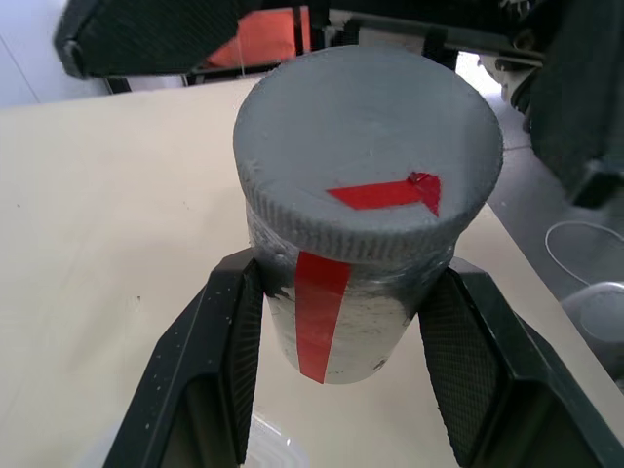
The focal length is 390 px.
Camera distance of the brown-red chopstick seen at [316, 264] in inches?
There isn't a brown-red chopstick in this view.
